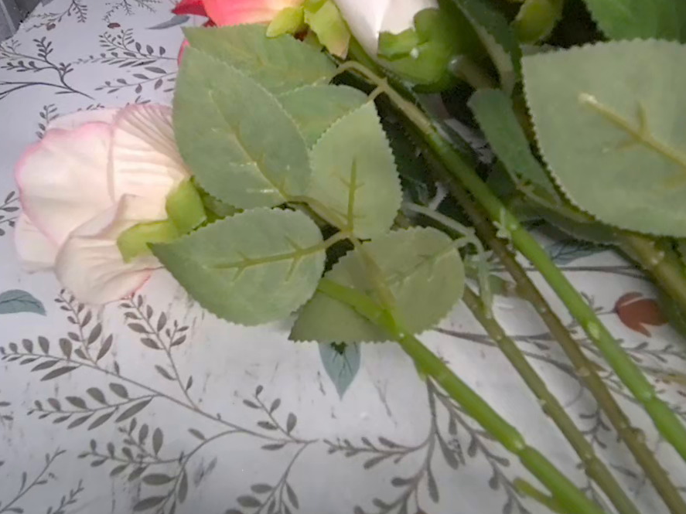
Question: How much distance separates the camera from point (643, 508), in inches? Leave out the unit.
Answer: 5.7

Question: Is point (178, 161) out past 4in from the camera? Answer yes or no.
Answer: yes

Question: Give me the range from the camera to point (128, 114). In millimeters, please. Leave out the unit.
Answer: 173

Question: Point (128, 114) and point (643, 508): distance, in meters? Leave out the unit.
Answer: 0.188

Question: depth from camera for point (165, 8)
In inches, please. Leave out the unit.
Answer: 13.1

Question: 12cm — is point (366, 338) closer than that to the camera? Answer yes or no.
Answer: no

